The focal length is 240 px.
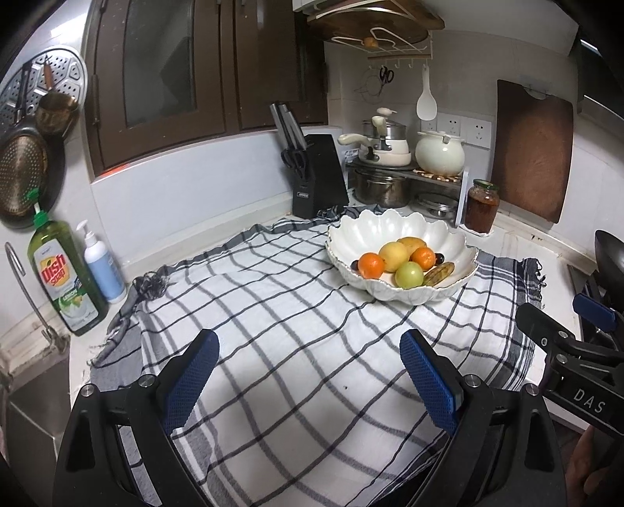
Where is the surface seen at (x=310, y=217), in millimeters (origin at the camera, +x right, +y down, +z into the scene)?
(4, -130, 648)

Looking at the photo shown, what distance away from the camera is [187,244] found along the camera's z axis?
20.79 inches

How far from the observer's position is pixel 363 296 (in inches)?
15.15

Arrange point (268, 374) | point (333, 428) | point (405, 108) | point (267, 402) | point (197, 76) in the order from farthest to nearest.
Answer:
point (405, 108), point (197, 76), point (268, 374), point (267, 402), point (333, 428)

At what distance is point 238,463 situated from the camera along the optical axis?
0.176 meters

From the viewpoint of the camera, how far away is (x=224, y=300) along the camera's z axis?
398 mm

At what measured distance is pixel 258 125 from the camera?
1.995 feet

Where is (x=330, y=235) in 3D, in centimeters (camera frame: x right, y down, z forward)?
(3.9, -5.5, 44.1)

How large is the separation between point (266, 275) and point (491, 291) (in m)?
0.441

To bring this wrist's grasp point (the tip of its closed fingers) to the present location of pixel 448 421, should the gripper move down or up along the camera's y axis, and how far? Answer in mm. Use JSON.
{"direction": "down", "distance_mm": 16}

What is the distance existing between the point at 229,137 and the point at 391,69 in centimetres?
56.3

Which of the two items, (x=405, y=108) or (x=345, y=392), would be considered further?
(x=405, y=108)

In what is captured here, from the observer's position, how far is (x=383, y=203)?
2.360 ft

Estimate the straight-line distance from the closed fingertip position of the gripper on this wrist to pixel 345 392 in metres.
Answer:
0.170

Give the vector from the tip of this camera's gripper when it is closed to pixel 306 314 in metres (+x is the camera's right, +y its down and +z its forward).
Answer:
(-0.004, 0.041, 0.232)

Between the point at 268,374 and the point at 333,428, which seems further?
the point at 268,374

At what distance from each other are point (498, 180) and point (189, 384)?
844mm

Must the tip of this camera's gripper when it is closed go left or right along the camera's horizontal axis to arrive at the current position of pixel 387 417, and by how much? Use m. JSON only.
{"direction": "right", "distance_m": 0.086}

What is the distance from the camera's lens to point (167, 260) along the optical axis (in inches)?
19.76

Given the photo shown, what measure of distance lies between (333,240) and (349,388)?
0.880 ft

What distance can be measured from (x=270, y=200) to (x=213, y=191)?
0.178 m

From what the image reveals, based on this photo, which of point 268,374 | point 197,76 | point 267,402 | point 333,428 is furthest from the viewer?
point 197,76

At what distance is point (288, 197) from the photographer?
0.698 meters

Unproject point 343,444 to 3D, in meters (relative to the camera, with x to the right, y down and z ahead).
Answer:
(0.036, 0.185, 0.196)

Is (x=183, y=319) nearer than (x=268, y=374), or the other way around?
(x=268, y=374)

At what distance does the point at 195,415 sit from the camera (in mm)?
220

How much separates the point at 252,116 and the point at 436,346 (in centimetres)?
70.4
